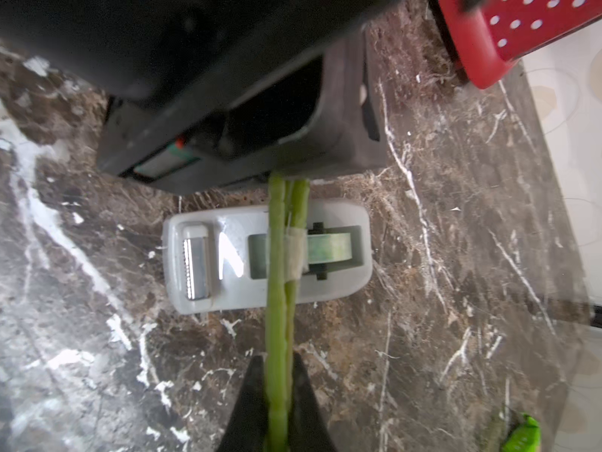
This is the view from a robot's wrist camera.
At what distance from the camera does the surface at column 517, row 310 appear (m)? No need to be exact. approximately 0.37 metres
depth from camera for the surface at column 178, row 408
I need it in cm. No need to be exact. approximately 14 centimetres
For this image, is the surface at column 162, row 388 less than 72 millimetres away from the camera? no
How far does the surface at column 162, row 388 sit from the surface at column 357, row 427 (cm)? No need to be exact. approximately 16 centimetres
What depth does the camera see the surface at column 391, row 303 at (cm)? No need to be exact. approximately 24 centimetres
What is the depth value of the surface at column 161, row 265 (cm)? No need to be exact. approximately 14 centimetres
